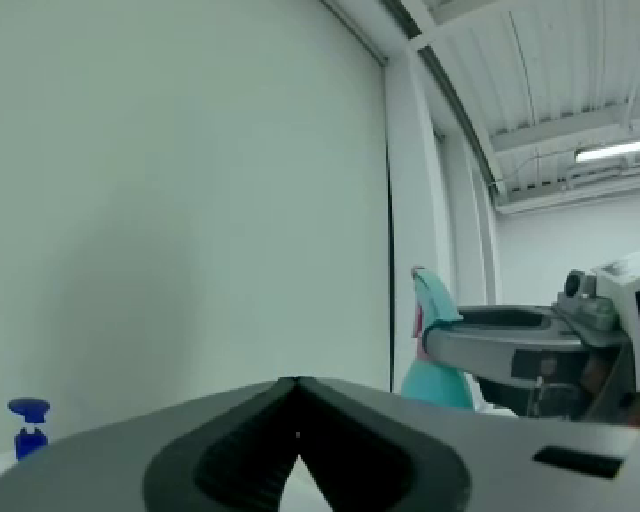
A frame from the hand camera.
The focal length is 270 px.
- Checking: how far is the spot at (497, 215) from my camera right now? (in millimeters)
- approx. 3571 millimeters
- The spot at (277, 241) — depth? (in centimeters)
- approx. 63.1 centimeters
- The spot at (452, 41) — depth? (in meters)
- approx. 1.405 meters
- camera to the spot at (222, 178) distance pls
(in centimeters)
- approx. 52.8 centimeters
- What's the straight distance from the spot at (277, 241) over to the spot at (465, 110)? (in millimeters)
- approx. 2073 millimeters
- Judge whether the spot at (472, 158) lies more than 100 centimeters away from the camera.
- yes
